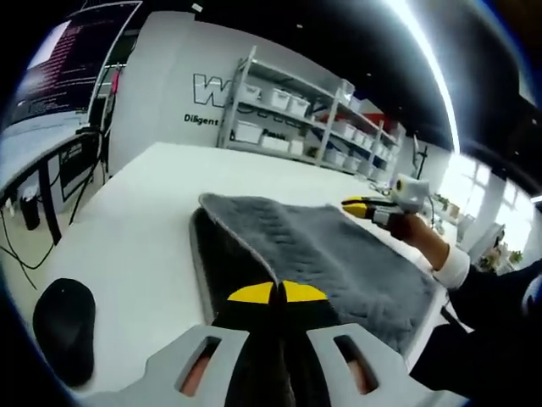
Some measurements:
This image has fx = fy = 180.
(1) Depth check: is point column 193, row 246 in front of point column 145, row 328 from the camera's point of view? Answer yes or no.
Solution: No
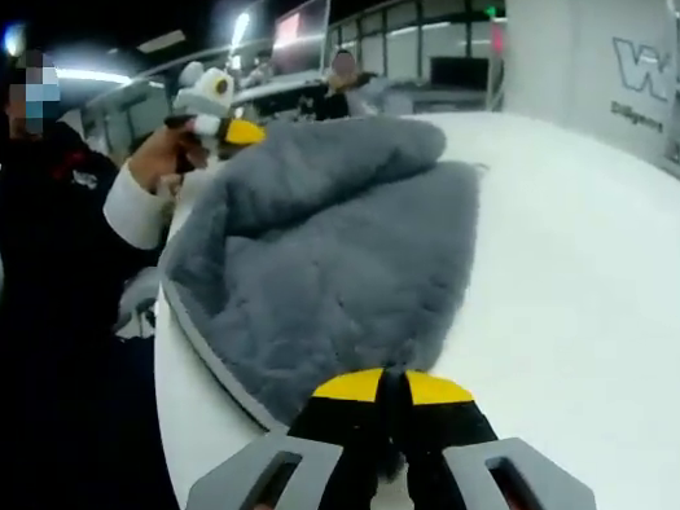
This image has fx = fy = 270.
(2) Depth check: is point column 393, row 231 in front of point column 336, row 346 from the camera's point of view? Answer yes or no.
Solution: No
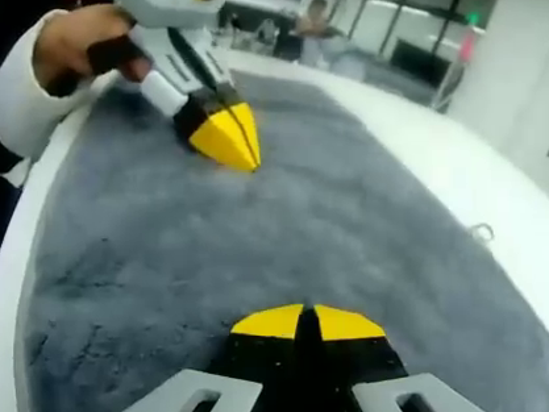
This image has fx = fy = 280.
(3) Depth check: is point column 246, row 87 in front of point column 448, row 348 from the camera's point of view? Answer yes or no.
Solution: No
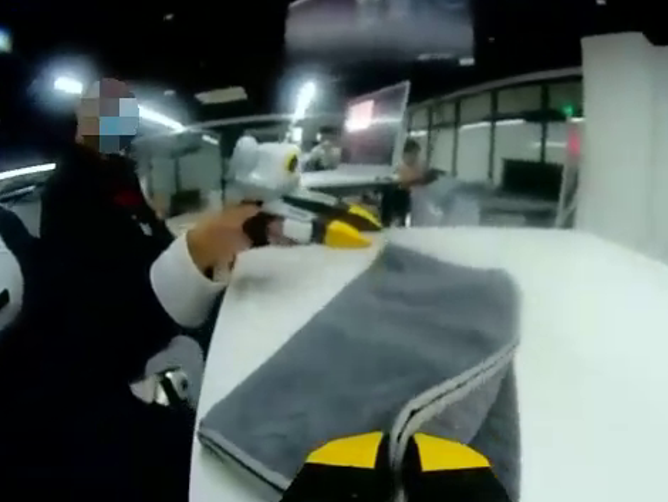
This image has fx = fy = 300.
(4) Depth check: is point column 218, row 245 in front of point column 478, row 206 from the camera's point of view? Answer yes or no.
Solution: Yes
